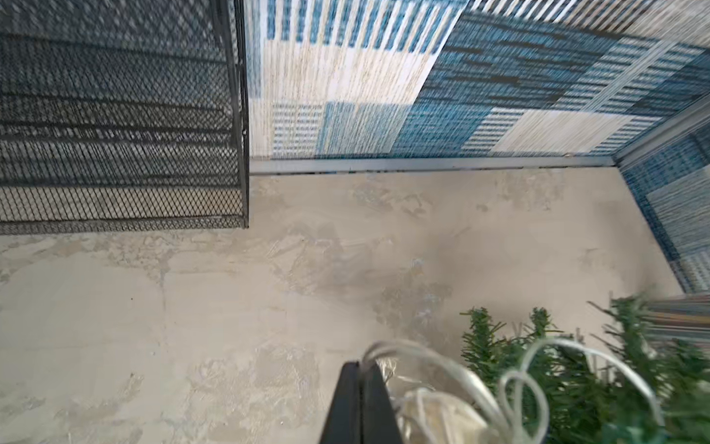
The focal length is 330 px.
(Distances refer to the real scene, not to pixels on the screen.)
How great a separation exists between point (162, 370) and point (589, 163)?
0.810 metres

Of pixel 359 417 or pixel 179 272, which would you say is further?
pixel 179 272

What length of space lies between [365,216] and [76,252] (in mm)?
355

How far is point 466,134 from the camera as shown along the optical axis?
0.567 meters

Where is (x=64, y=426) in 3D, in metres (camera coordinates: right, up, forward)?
(-0.279, -0.183, 0.344)

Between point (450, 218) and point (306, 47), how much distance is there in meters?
0.326

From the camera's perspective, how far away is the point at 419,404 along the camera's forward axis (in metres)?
0.212

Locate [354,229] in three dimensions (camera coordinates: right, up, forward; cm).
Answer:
(-0.1, -0.9, 48.7)

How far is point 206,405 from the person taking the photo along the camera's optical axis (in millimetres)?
374

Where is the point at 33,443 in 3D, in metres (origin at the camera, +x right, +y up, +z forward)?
(-0.299, -0.193, 0.335)

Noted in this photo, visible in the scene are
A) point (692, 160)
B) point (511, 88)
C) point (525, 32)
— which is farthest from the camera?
point (692, 160)

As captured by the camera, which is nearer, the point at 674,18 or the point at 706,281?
the point at 674,18

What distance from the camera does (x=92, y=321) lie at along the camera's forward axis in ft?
1.239

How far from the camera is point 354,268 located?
46.6 centimetres

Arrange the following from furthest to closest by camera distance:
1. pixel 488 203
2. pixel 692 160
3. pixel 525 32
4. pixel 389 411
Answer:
pixel 692 160 → pixel 488 203 → pixel 525 32 → pixel 389 411

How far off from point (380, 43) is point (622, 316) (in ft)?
1.092

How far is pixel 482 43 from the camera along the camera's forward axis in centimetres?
39.1

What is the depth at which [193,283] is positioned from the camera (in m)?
0.414

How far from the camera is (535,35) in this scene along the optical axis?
39.4 cm

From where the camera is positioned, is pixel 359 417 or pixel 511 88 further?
pixel 511 88

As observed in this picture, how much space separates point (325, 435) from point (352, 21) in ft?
1.167

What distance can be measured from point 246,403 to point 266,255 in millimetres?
158

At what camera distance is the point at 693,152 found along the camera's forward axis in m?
0.605
